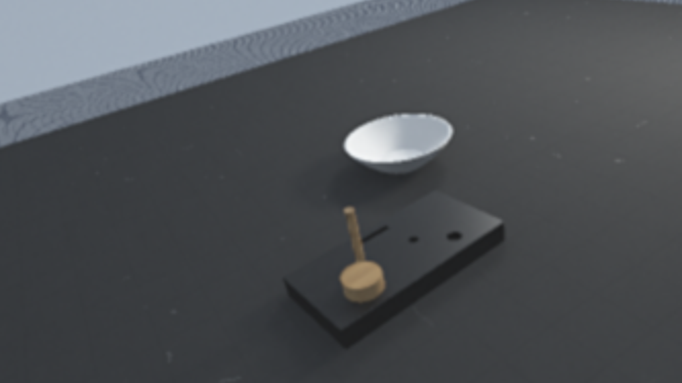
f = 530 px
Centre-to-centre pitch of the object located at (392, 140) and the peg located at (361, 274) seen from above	210 millimetres
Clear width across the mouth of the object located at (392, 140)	103 millimetres
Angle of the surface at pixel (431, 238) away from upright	90°
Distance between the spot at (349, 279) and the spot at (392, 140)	247 millimetres
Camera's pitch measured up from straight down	61°
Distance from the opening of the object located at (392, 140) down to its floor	27 millimetres
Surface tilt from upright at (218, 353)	90°
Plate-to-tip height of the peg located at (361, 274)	11 millimetres
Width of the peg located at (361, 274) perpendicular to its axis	27 millimetres
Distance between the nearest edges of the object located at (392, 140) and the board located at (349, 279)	46 millimetres
